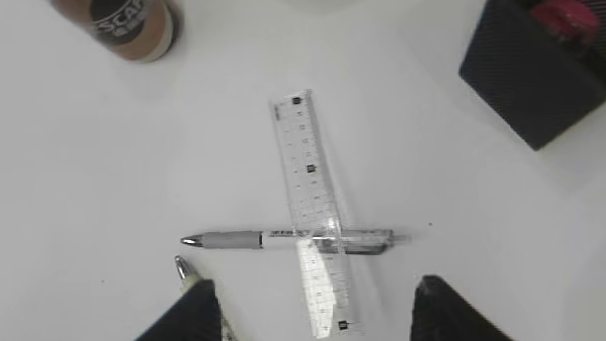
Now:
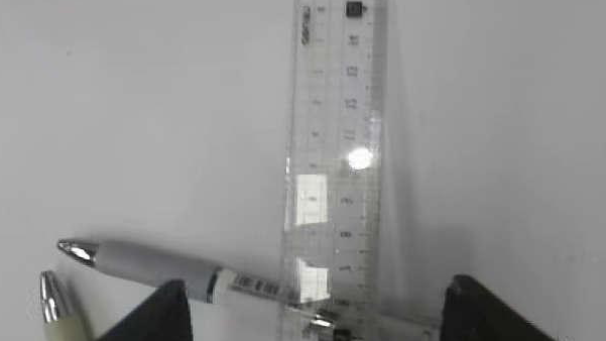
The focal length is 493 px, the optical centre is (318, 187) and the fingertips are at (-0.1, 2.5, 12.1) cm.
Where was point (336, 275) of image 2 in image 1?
[317, 216]
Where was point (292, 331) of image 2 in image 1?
[303, 247]
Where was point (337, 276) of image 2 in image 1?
[317, 216]
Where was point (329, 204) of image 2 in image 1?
[306, 186]
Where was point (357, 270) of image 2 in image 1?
[326, 211]
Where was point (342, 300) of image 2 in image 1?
[323, 226]
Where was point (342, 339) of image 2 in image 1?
[327, 243]
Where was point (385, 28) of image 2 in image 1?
[312, 105]
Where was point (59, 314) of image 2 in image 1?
[186, 274]
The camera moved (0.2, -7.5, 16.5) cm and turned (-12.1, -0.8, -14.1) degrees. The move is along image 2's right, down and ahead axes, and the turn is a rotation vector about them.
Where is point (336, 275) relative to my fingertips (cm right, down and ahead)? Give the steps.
In image 1: (317, 216)
Lens distortion: small
Corrected for the turn = (317, 216) rotated by (12.1, 0.8, 14.1) degrees = (330, 112)
Shift in y = 112 - 275 = -163 px
Pixels from centre = 112 - 187 = -75 px
Depth = (focal length × move down - pixels from centre × move ahead) / shift = (493 × (-7.5) - (-75) × 16.5) / (-163) = (-3697.5 - (-1237.5)) / (-163) = -2460 / (-163) = 15.1 cm
Right of the camera = (x - centre x) × depth / focal length = (336 - 318) × 15.1 / 493 = 0.6 cm
Down from the camera = (y - centre y) × depth / focal length = (275 - 187) × 15.1 / 493 = 2.7 cm
From the fingertips = (right, down, depth) - fingertips = (0.6, 2.7, 15.1) - (-0.1, 2.5, 12.1) = (0.7, 0.2, 3.0) cm
Is that point where the fingertips would close? no
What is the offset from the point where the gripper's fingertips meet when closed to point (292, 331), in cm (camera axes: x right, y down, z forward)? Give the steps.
In image 1: (303, 247)
Lens distortion: small
Corrected for the turn = (303, 247) rotated by (12.1, 0.8, 14.1) degrees = (309, 139)
Shift in y = 139 - 331 = -192 px
Pixels from centre = 139 - 187 = -48 px
Depth = (focal length × move down - pixels from centre × move ahead) / shift = (493 × (-7.5) - (-48) × 16.5) / (-192) = (-3697.5 - (-792)) / (-192) = -2905.5 / (-192) = 15.1 cm
Right of the camera = (x - centre x) × depth / focal length = (292 - 318) × 15.1 / 493 = -0.8 cm
Down from the camera = (y - centre y) × depth / focal length = (331 - 187) × 15.1 / 493 = 4.4 cm
From the fingertips = (right, down, depth) - fingertips = (-0.8, 4.4, 15.1) - (-0.1, 2.5, 12.1) = (-0.7, 1.9, 3.0) cm
Is that point where the fingertips would close? no
